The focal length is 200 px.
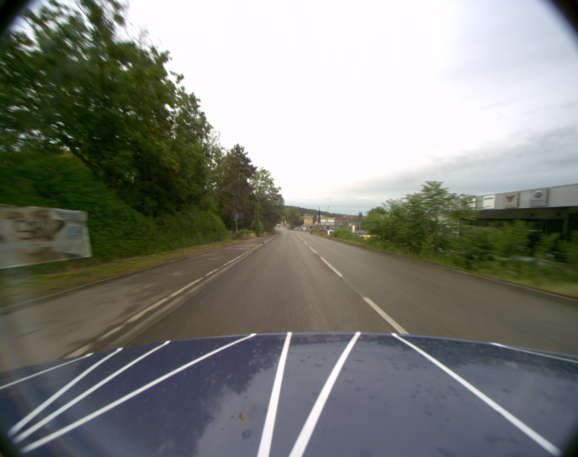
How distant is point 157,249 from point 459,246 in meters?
12.9

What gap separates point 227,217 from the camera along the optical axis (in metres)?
39.8

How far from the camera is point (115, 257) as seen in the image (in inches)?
300

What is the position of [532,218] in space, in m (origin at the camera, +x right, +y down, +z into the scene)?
(25.73, -1.30, 21.51)

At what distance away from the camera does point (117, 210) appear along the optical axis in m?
8.19

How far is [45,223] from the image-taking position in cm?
542

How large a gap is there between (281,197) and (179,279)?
40941 millimetres

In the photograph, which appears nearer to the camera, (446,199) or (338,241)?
(446,199)

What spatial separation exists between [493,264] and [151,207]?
1443 centimetres

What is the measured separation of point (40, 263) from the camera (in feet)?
17.3

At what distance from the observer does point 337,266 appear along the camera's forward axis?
8.56m

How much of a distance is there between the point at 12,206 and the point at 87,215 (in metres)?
1.66

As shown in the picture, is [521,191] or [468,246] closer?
[468,246]

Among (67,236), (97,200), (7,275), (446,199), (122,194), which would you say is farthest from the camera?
(122,194)

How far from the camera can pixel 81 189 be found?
6543mm

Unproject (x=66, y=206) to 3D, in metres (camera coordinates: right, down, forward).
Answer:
(-6.54, -0.70, 5.95)

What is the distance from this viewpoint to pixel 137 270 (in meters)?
6.89

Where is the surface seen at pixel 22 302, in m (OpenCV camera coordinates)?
(-5.16, 1.37, 3.92)

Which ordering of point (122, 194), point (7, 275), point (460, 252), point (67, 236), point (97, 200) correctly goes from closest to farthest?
point (7, 275), point (67, 236), point (97, 200), point (460, 252), point (122, 194)

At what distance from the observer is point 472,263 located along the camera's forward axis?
722cm

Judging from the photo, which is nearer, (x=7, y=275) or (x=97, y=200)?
(x=7, y=275)

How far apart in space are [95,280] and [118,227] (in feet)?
9.50

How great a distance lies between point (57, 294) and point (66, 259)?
2.10 m
